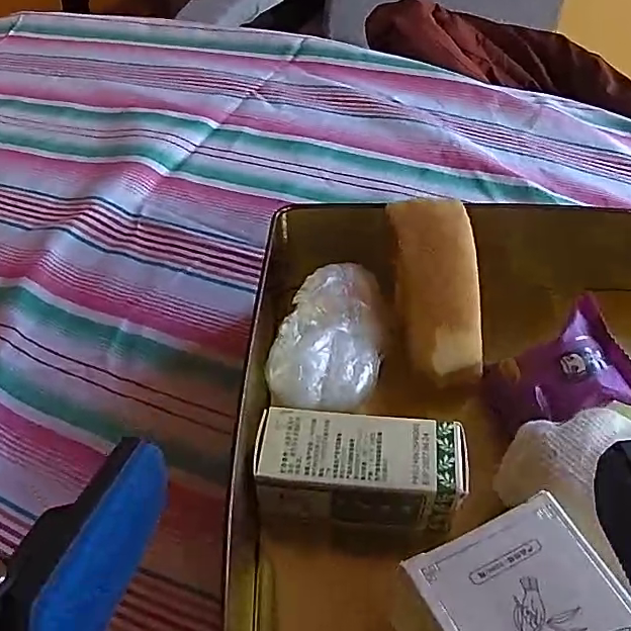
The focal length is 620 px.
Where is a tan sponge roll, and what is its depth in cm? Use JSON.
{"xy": [435, 256], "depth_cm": 24.6}
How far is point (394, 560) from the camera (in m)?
0.21
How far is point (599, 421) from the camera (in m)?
0.20
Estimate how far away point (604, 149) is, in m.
0.42
